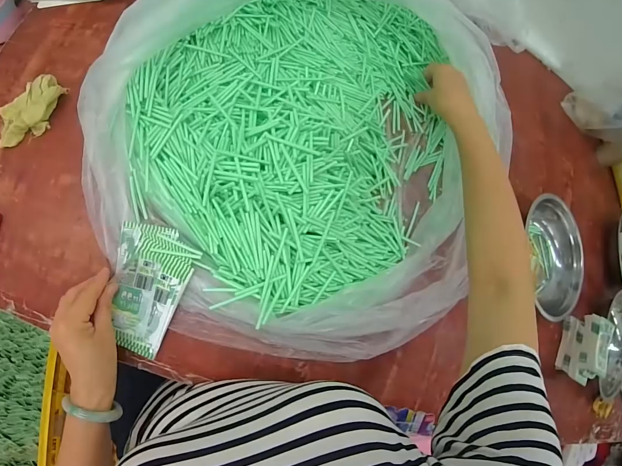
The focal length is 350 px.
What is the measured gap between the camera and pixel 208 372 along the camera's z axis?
36.9cm

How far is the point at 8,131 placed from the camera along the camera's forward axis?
32.4cm

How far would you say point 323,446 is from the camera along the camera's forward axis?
22.8cm

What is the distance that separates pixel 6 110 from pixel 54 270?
0.815ft

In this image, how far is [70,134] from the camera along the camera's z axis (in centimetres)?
36.6

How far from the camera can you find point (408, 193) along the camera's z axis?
47.8 centimetres

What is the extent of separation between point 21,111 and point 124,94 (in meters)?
0.172

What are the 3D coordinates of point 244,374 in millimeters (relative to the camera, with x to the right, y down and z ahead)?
(-72, 164, 379)

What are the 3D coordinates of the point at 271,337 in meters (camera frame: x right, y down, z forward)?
(-0.042, 0.117, 0.384)

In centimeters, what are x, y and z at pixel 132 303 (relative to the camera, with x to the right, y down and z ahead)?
(-19.5, 7.6, 34.7)

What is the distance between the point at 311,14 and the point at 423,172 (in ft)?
0.896

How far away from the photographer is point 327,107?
1.358 ft

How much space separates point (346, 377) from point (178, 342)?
0.212 m

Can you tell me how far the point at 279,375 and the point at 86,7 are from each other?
630mm

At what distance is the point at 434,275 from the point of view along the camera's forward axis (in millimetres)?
441

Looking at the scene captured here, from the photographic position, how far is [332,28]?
1.466ft

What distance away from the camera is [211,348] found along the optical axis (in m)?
0.381

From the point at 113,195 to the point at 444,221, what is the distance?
16.59 inches
